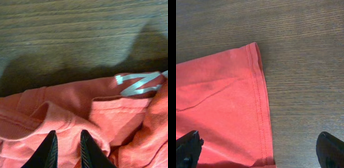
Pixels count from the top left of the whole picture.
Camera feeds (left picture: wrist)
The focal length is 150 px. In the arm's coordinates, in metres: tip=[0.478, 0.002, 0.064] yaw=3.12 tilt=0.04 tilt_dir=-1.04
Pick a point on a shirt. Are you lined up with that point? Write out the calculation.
Shirt: pixel (144, 116)
Going straight down, the gripper lands at: (70, 96)
Offset right in the picture ≈ 0.070 m
Offset up in the picture ≈ -0.016 m
Picture right, in the arm's axes = (cos(yaw), sin(yaw)) = (cos(3.12), sin(3.12)) = (-1.000, 0.022)
Picture up, in the arm's axes = (-sin(yaw), cos(yaw)) = (-0.022, -1.000)
Move = offset right × picture right + offset up × picture up = 0.070 × (-1.000, 0.022) + (-0.016) × (-0.022, -1.000) = (-0.070, 0.018) m
New position = tip + move = (0.478, 0.002) + (-0.070, 0.018) = (0.408, 0.020) m
Length of the move = √((-0.070)² + 0.018²) = 0.072 m
Lined up (within 0.02 m)? 0.072 ≥ 0.02, so no
